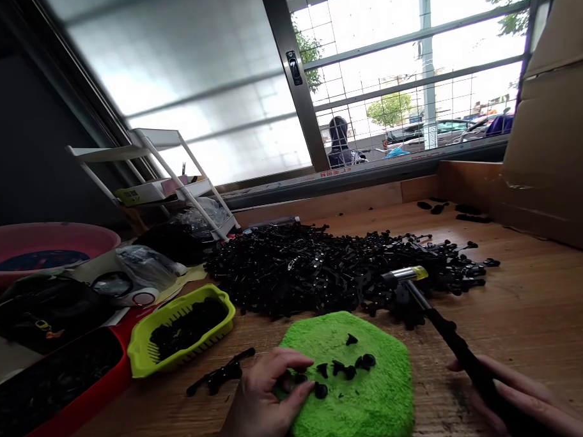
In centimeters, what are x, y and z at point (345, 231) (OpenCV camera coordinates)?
(19.4, 6.0, 71.3)

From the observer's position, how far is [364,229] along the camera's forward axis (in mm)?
695

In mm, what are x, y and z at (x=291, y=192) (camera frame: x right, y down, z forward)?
(2, -151, 877)

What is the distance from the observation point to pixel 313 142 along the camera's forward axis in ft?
2.55

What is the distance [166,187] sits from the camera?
66.3cm

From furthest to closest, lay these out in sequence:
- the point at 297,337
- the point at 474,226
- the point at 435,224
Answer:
the point at 435,224
the point at 474,226
the point at 297,337

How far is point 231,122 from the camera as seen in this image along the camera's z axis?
0.82 metres

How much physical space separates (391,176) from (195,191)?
0.78 m

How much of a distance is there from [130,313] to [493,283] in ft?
2.75

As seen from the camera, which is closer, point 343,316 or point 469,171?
point 343,316

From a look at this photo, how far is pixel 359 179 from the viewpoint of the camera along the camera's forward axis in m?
0.84

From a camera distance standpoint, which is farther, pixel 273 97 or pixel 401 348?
pixel 273 97

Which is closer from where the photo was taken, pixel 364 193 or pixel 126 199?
pixel 126 199

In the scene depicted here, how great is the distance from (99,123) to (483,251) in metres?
1.32

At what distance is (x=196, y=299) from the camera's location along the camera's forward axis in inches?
19.31

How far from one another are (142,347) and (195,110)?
101.0 cm

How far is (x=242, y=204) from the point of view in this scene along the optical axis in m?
0.93

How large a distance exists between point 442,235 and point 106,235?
1177mm

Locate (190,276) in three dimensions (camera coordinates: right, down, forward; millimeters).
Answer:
(-333, 253, 673)

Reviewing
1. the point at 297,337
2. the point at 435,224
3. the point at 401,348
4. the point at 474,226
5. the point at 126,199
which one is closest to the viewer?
the point at 401,348

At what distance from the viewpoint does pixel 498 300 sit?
1.088 ft

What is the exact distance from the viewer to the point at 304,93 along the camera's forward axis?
686 millimetres

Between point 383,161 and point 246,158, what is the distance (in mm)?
576
